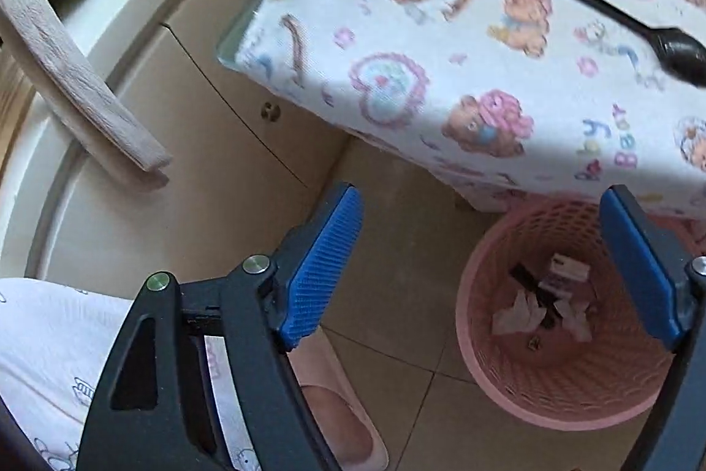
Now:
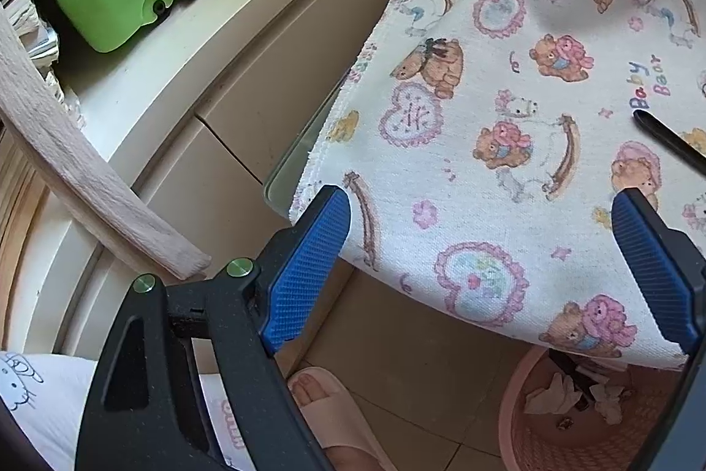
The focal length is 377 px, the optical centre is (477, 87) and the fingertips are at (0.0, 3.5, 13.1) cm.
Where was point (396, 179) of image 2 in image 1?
[322, 14]
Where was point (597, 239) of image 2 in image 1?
[490, 48]
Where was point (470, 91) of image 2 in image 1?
out of view
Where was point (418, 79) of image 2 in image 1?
out of view
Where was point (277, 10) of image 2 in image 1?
out of view
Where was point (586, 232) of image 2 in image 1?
[481, 43]
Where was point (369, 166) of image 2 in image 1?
[301, 7]
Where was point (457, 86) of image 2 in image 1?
out of view
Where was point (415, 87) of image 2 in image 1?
out of view
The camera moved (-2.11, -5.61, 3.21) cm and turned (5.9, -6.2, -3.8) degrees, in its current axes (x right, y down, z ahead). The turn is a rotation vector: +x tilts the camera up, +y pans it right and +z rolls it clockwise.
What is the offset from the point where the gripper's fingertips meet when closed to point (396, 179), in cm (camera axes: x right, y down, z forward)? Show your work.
Same point in image 1: (322, 14)
Lens distortion: too large to triangulate
Depth by eye ≈ 13.7 cm
Right of the camera ≈ -3.1 cm
Down from the camera ≈ 3.5 cm
Offset = (right, down, depth) - fingertips = (-3.1, 3.5, 13.7) - (0.0, 3.5, 13.1) = (-3.1, 0.0, 0.6) cm
Between the fingers? maybe
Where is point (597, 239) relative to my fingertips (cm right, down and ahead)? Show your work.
Same point in image 1: (490, 48)
Lens distortion: too large to triangulate
Depth by eye ≈ 12.8 cm
Right of the camera ≈ 4.5 cm
Down from the camera ≈ 5.7 cm
Offset = (right, down, depth) - fingertips = (4.5, 5.7, 12.8) - (0.0, 3.5, 13.1) = (4.5, 2.2, -0.3) cm
Between the fingers? no
